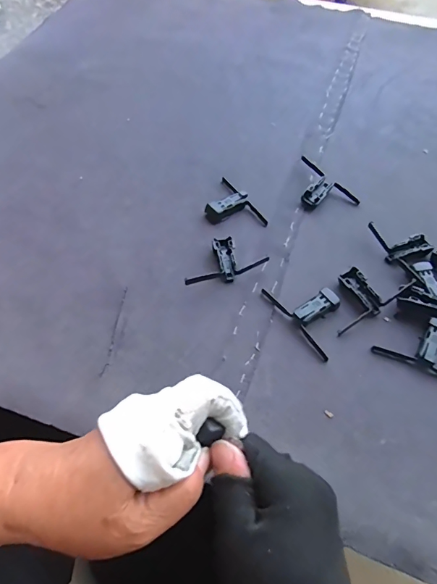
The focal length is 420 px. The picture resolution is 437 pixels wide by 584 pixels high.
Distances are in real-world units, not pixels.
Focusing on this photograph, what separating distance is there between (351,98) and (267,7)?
336 mm

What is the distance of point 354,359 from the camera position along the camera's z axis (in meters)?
0.357

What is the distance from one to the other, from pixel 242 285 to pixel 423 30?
0.679 m

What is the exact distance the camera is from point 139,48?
0.670 m

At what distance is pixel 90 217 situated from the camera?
0.447m

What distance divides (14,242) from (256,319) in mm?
255

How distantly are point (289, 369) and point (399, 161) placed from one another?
33.0 cm

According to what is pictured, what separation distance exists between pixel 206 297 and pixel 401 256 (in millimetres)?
196

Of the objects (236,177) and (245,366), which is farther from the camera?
(236,177)

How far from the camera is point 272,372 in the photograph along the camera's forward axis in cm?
34.8

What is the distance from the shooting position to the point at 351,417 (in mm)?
328

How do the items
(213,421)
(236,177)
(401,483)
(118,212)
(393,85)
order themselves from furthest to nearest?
(393,85), (236,177), (118,212), (401,483), (213,421)

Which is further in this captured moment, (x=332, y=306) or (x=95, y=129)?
(x=95, y=129)

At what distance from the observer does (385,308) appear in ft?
1.255

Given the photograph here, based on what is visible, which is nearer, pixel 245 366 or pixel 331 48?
pixel 245 366

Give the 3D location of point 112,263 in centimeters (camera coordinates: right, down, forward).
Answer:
(-10.4, -2.8, 41.1)

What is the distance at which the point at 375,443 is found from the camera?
31.7 centimetres

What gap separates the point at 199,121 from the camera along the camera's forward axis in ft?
1.812

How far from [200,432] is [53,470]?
7.9cm

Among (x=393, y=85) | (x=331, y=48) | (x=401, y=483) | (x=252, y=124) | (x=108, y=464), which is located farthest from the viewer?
(x=331, y=48)

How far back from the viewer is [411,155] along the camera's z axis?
1.739 feet

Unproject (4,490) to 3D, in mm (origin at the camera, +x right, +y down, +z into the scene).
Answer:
(-111, 103, 217)

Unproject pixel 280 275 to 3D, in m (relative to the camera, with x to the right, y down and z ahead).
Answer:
(0.060, -0.016, 0.408)
